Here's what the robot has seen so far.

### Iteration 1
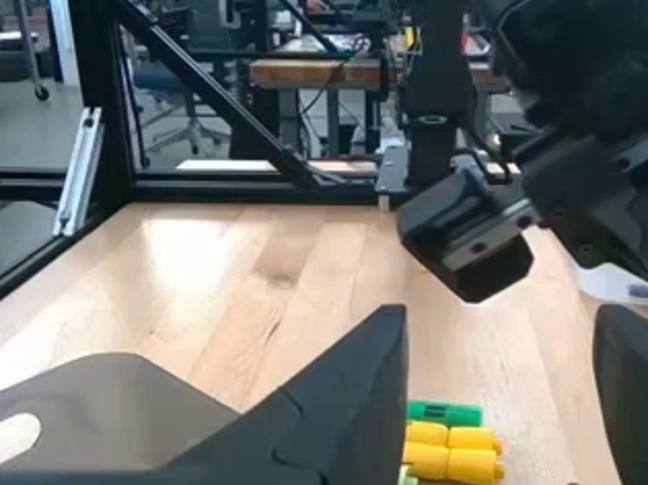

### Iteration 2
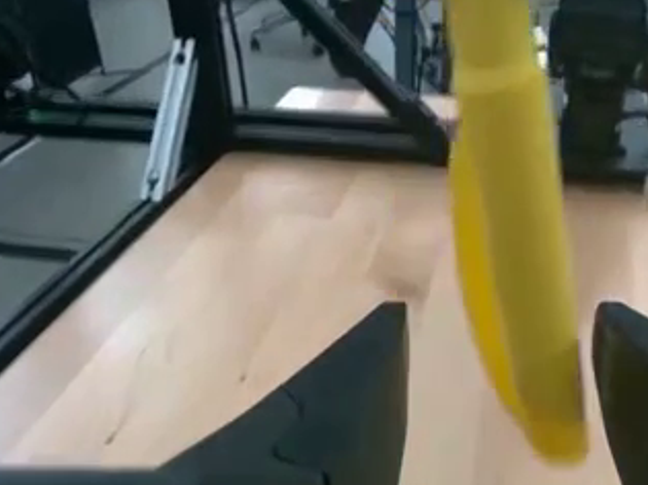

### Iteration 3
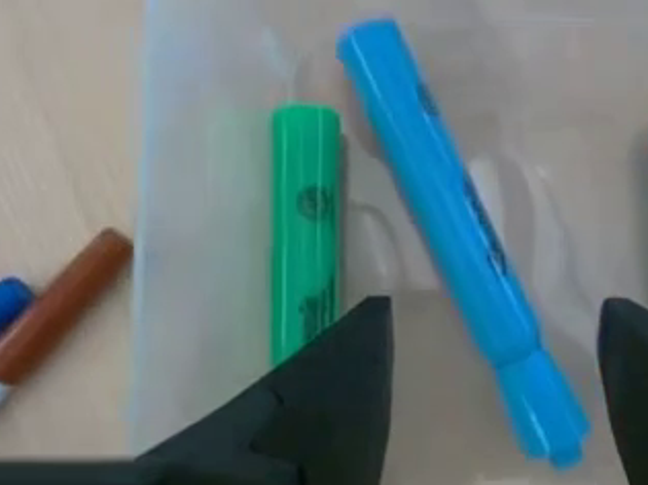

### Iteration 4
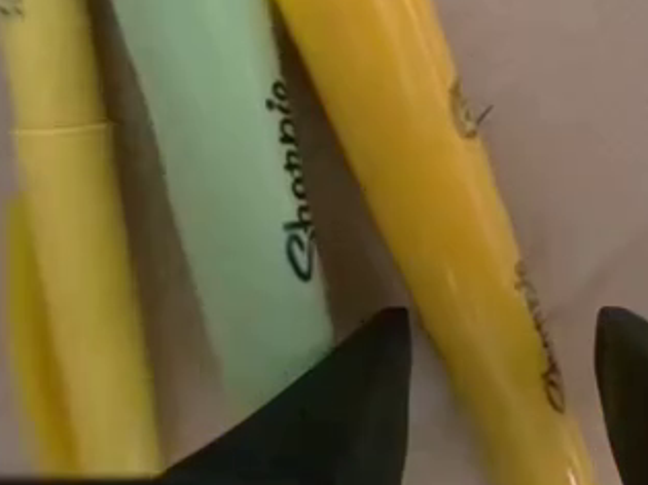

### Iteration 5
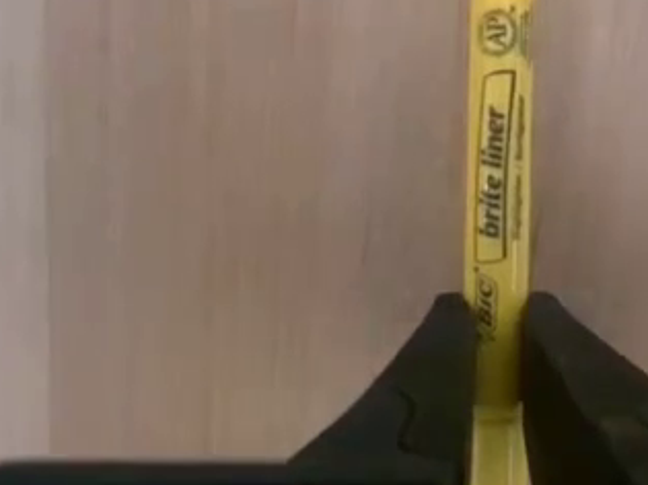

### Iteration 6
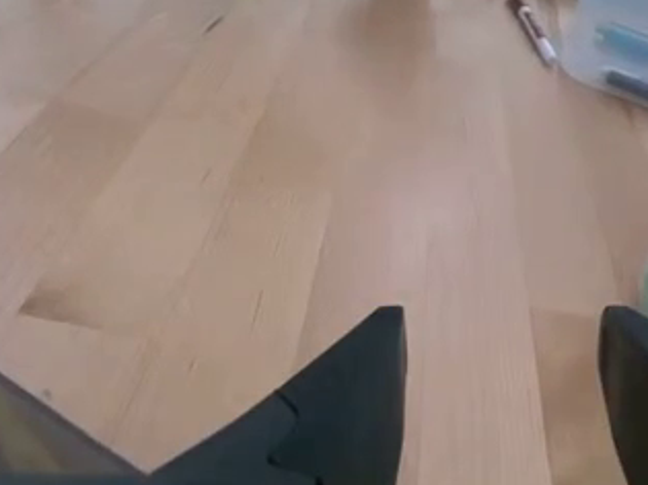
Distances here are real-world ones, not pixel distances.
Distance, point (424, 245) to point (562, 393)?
9.3cm
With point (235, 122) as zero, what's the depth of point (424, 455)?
-12.9cm
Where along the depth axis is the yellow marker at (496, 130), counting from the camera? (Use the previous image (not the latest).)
9.4cm
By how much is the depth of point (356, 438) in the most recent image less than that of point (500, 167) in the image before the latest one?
2.2cm
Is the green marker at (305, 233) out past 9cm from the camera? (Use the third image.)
Yes
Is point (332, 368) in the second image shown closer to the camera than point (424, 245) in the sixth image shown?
Yes
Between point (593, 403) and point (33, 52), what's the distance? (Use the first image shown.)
483.3cm
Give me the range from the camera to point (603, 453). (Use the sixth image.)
23.9cm
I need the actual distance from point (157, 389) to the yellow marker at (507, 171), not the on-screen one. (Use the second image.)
33.6cm
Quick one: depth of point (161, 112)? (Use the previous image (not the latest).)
10.6cm
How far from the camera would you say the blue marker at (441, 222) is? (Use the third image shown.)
15.8cm
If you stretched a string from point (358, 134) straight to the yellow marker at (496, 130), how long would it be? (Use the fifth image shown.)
2.1cm
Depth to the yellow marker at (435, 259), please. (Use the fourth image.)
8.9cm
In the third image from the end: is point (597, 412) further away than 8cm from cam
Yes
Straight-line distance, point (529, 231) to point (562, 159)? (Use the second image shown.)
53.0cm
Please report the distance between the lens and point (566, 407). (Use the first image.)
40.4cm
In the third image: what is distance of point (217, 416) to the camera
7.3cm
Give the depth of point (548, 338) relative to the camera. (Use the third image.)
17.0cm
